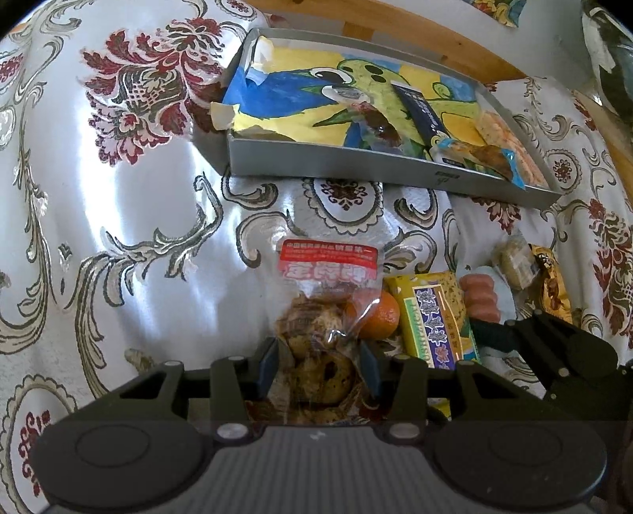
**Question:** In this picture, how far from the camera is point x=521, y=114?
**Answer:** It's about 12.5 inches away.

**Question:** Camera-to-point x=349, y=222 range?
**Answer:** Depth: 7.9 inches.

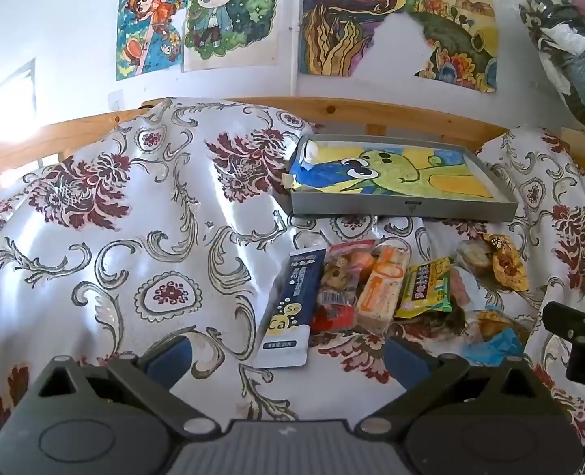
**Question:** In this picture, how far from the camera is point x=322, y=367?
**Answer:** It's about 8.1 inches away.

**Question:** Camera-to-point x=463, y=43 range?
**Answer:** Depth: 22.2 inches.

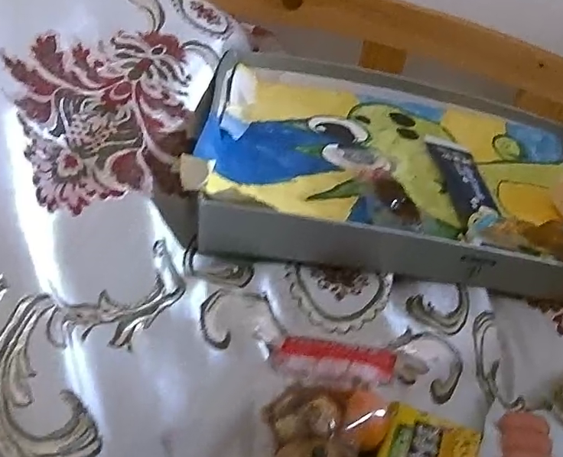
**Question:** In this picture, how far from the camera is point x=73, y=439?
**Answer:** It's about 7.7 inches away.

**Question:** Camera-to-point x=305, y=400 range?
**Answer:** Depth: 9.6 inches.

